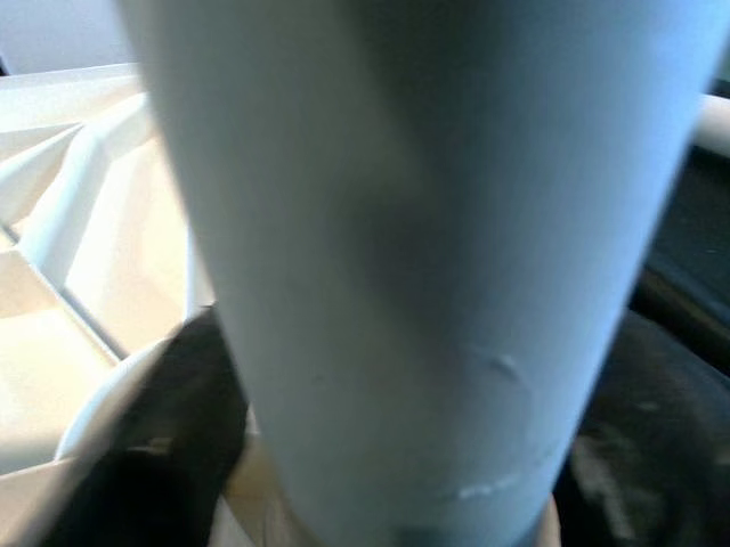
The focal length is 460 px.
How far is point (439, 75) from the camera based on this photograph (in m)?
0.04

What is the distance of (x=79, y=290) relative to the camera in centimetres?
19.9

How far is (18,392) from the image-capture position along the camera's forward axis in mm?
152

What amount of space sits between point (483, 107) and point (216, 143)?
2.7 cm

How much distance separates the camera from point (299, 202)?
0.05 m

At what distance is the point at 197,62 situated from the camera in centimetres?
4.5

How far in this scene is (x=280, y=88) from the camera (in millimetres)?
42

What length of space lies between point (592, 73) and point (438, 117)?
0.02 meters

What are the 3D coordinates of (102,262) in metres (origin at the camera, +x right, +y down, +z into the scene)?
(-0.126, -0.003, 0.218)

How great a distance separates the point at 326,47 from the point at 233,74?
10 millimetres

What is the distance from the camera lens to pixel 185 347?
0.07 meters

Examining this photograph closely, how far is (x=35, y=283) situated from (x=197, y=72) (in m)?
0.21

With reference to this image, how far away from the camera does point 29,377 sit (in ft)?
0.52

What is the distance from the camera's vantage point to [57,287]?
0.20 meters

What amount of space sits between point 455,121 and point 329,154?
12mm

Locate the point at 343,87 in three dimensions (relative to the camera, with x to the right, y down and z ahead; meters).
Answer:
(-0.002, -0.016, 0.040)

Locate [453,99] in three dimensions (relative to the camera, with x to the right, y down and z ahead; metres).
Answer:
(0.007, -0.014, 0.039)
